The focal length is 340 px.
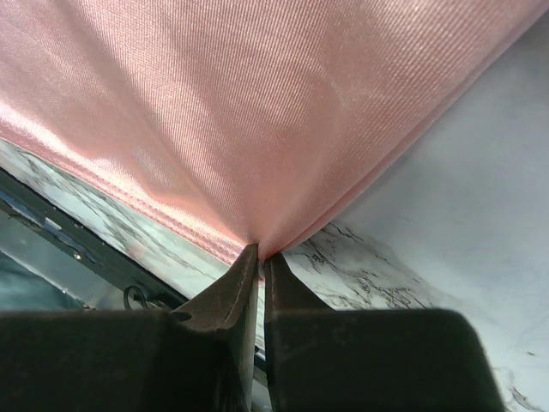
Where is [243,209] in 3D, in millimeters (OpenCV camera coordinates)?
(-13, 1, 131)

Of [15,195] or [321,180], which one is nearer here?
[321,180]

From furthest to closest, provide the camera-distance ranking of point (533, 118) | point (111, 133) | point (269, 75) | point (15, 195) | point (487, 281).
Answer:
1. point (15, 195)
2. point (111, 133)
3. point (487, 281)
4. point (269, 75)
5. point (533, 118)

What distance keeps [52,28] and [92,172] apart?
3.10 inches

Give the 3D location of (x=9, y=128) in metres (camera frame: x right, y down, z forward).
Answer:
(-0.137, -0.041, 0.170)

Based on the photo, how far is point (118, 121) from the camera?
0.426 feet

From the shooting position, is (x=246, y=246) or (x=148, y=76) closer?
(x=148, y=76)

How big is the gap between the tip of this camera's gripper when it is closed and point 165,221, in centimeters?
5.7

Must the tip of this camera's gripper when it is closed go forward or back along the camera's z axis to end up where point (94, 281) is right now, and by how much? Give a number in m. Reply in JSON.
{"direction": "forward", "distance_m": 0.287}

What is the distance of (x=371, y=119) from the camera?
0.250 feet

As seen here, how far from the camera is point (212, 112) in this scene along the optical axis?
0.102 metres

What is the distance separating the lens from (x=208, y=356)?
51mm

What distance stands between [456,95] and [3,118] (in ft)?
0.662

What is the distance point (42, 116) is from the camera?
0.509 ft

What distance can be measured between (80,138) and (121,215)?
64 mm

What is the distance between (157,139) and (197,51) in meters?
0.047

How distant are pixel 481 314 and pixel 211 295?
0.095 metres

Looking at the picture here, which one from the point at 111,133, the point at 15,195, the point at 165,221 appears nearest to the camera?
the point at 111,133

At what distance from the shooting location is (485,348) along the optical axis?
3.2 cm

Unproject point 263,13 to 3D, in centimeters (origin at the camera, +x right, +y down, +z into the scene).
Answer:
(-0.3, -4.2, 7.2)

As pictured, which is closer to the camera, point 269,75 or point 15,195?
point 269,75

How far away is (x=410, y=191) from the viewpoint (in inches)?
3.54

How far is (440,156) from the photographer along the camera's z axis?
7.8 cm

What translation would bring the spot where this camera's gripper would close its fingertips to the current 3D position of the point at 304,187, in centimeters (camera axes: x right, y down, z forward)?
(1.5, -2.6, -4.4)

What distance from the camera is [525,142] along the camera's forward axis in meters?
0.067

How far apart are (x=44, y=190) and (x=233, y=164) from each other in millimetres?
203

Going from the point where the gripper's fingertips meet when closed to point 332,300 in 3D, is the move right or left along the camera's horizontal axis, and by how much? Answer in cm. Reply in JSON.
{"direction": "right", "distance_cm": 3.3}
